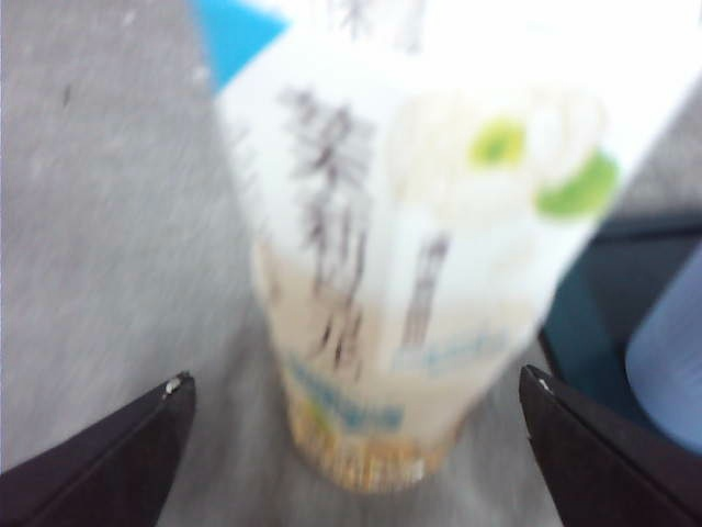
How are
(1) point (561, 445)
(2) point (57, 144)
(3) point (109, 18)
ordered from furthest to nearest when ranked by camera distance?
1. (3) point (109, 18)
2. (2) point (57, 144)
3. (1) point (561, 445)

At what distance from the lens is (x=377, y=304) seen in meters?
0.075

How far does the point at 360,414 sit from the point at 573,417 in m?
0.044

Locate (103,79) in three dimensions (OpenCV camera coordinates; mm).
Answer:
(-150, -108, 294)

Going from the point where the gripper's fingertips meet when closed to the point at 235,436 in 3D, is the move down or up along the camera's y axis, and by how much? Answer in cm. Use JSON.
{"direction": "down", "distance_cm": 3.4}

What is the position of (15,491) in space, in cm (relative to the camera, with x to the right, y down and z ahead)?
(-5.1, 3.4, 7.4)

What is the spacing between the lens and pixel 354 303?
7.7cm

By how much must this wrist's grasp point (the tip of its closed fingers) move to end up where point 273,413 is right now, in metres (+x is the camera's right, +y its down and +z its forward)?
(-0.033, 0.027, 0.065)

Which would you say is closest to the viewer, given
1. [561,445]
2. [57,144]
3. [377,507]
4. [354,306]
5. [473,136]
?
[473,136]

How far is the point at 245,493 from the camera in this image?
0.173 m

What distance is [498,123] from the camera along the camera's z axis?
49 mm

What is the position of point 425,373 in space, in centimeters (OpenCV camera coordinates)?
(1.2, 2.0, 9.1)

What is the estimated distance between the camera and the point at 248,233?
0.235 metres

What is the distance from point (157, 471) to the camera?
0.104m

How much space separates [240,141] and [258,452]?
0.145 metres

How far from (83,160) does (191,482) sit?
0.570 feet

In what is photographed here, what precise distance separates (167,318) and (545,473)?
15.8 centimetres

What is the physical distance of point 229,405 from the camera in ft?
0.622

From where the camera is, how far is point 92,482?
0.274 ft

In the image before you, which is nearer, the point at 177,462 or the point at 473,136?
the point at 473,136

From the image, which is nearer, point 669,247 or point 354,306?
point 354,306

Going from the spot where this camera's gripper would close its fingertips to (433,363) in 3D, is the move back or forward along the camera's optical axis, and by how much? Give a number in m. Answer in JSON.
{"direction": "back", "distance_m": 0.035}

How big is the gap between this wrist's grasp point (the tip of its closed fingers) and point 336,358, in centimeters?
3.3

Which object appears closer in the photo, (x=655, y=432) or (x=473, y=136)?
(x=473, y=136)

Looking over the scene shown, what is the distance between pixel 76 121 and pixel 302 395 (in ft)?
0.770

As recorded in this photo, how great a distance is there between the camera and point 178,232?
0.766ft

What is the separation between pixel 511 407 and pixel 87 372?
0.542 feet
